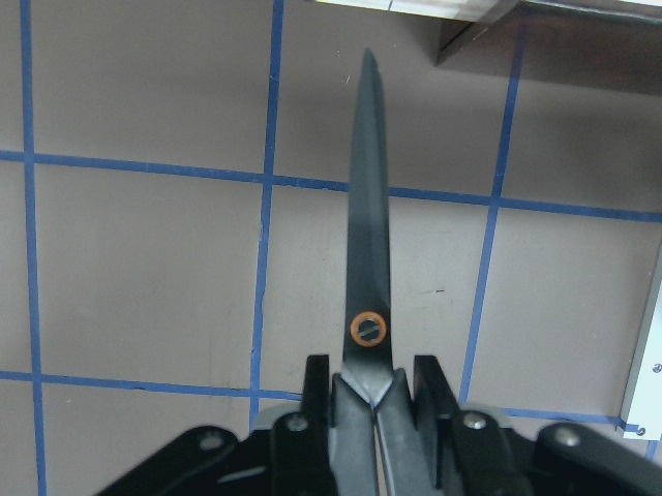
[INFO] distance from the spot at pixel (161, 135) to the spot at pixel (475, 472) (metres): 0.463
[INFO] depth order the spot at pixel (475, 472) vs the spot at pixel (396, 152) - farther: spot at pixel (396, 152)
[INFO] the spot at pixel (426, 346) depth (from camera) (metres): 0.524
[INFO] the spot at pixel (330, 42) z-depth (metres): 0.471
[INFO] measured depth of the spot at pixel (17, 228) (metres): 0.486
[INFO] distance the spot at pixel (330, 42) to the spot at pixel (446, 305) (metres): 0.296
